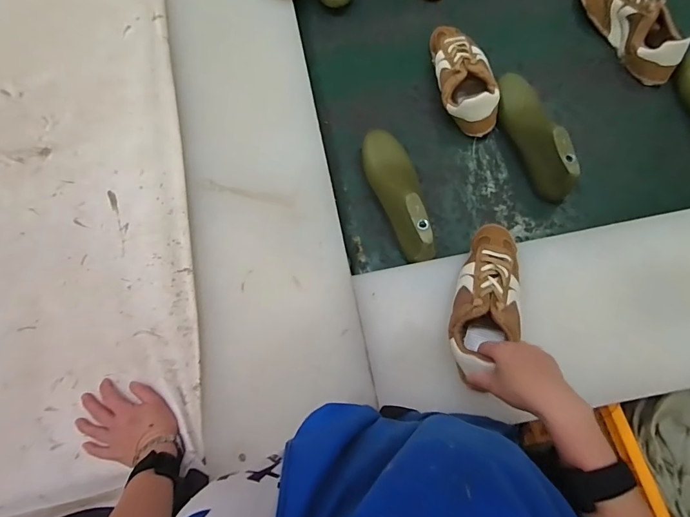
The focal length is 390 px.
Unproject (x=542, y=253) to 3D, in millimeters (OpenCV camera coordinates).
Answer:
(299, -7, 594)

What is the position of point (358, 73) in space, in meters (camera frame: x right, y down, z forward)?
(0.025, -0.354, 0.751)

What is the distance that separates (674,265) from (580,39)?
1.516ft

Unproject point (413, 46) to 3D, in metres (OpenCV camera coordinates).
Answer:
(0.131, -0.410, 0.759)

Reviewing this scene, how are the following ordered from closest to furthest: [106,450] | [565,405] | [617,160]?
[565,405], [106,450], [617,160]

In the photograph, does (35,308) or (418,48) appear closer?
(35,308)

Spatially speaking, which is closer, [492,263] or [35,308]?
[492,263]

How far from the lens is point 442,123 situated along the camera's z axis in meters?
0.707

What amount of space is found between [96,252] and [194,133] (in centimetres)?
24.8

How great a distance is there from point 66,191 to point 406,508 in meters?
0.707

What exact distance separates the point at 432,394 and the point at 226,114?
0.536 m

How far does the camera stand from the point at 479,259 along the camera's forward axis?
53.8 centimetres

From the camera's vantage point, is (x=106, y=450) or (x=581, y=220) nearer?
(x=106, y=450)

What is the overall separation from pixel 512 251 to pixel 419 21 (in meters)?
0.515

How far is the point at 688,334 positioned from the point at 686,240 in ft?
0.449

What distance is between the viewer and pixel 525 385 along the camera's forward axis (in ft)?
1.327

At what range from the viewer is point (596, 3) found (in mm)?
730

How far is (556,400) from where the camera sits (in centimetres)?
38.5

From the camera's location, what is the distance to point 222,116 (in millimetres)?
647

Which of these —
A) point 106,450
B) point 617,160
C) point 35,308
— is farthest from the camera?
point 617,160

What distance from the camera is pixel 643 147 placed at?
0.664 meters

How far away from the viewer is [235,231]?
616 millimetres

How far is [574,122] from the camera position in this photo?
701 millimetres
